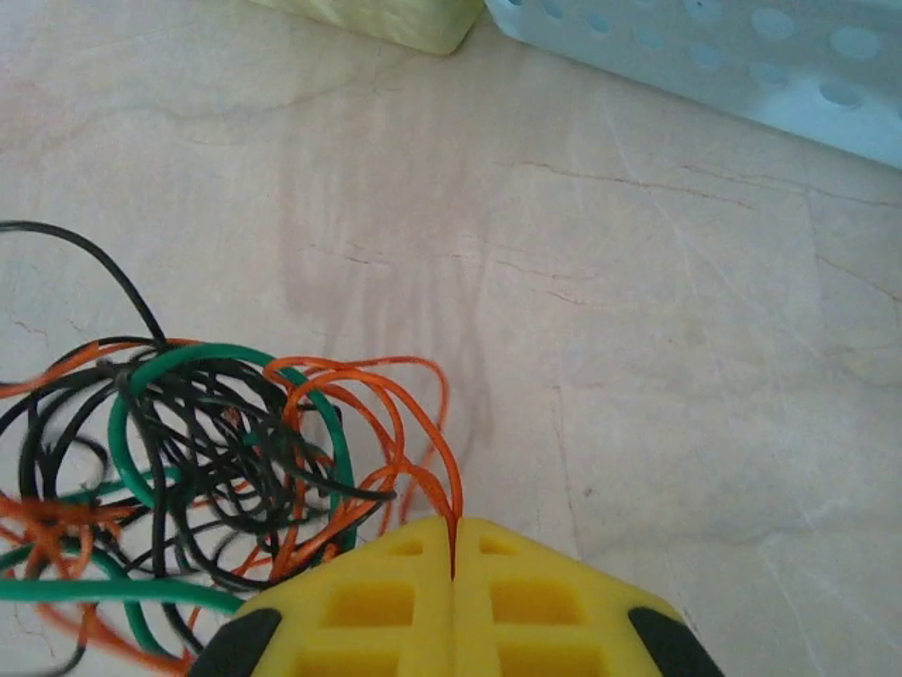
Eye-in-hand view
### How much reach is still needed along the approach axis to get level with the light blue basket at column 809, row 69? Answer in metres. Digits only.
0.054

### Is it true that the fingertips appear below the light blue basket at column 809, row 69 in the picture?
yes

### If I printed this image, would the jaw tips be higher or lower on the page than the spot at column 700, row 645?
higher

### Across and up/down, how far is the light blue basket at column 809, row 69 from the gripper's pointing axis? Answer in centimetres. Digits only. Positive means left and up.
[-7.1, 7.3]

